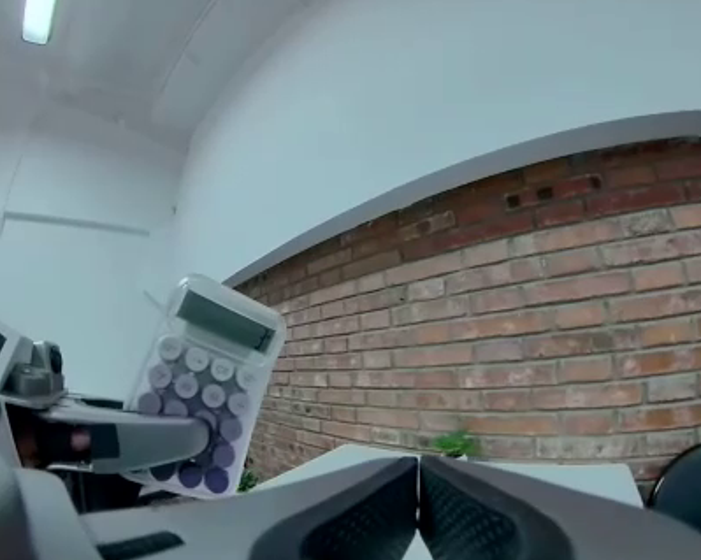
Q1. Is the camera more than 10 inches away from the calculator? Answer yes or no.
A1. No.

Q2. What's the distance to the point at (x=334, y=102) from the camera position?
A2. About 32.6 inches.

